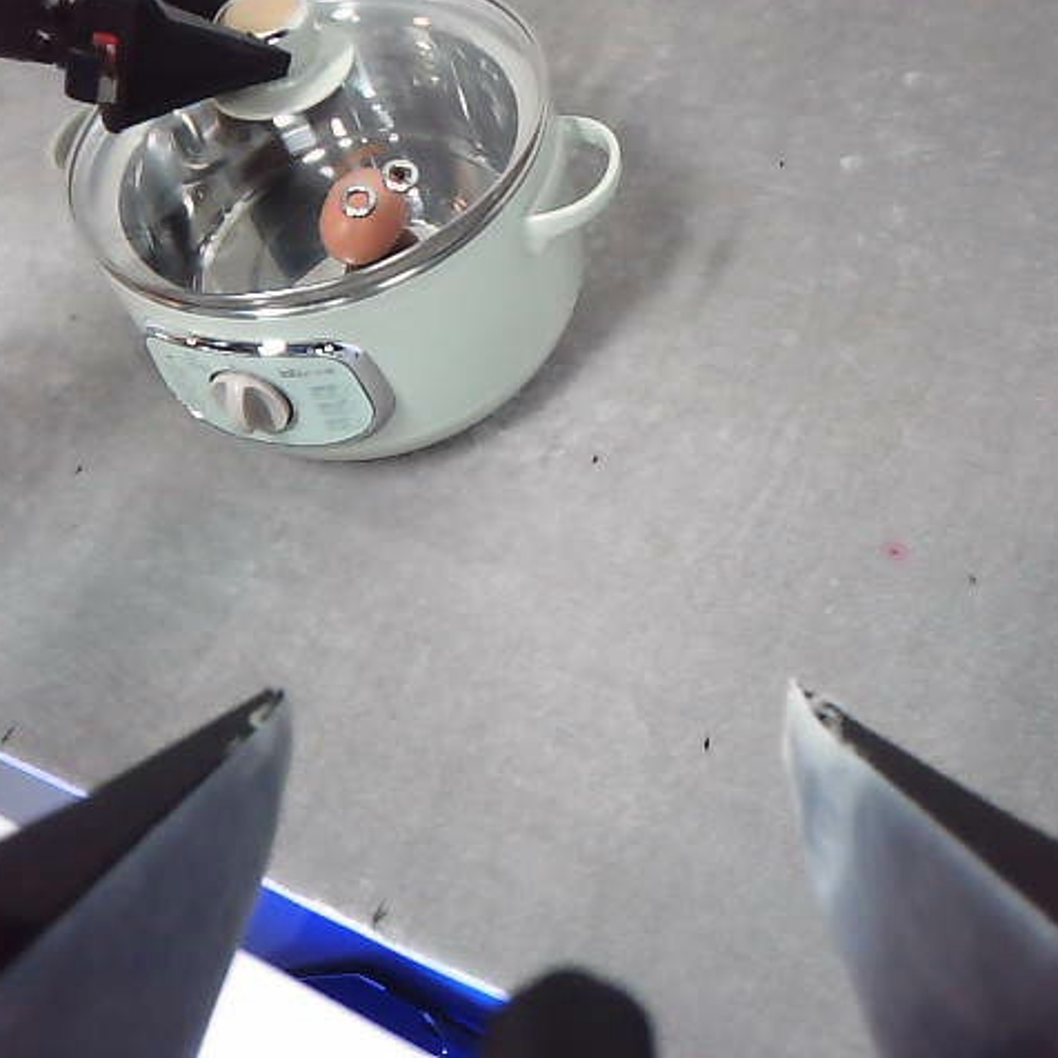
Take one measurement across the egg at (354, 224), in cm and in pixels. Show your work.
Physical size ≈ 4.8 cm
Edges: (327, 252), (392, 187)
Apparent size = √((392 − 327)² + (252 − 187)²) = 92 px
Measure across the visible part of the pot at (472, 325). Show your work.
Physical size ≈ 22.5 cm
Edges: (144, 339), (567, 116)
Apparent size = √((567 − 144)² + (339 − 116)²) = 478 px
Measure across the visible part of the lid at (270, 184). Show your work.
Physical size ≈ 23.0 cm
Edges: (112, 272), (535, 40)
Apparent size = √((535 − 112)² + (272 − 40)²) = 482 px
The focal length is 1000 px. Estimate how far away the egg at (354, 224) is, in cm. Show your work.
Depth = focal length × physical size ÷ apparent size = 1000 × 4.8 ÷ 92 = 52.2 cm
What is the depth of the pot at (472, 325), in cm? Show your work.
Depth = focal length × physical size ÷ apparent size = 1000 × 22.5 ÷ 478 = 47.1 cm
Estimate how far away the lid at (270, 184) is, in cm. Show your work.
Depth = focal length × physical size ÷ apparent size = 1000 × 23.0 ÷ 482 = 47.7 cm
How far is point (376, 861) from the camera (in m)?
0.444
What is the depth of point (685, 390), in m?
0.544
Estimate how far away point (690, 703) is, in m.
0.459
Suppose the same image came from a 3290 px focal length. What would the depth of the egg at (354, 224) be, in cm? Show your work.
Depth = focal length × physical size ÷ apparent size = 3290 × 4.8 ÷ 92 = 171.7 cm
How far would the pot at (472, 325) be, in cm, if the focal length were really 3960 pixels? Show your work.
Depth = focal length × physical size ÷ apparent size = 3960 × 22.5 ÷ 478 = 186.4 cm
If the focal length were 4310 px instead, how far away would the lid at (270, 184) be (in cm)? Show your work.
Depth = focal length × physical size ÷ apparent size = 4310 × 23.0 ÷ 482 = 205.7 cm
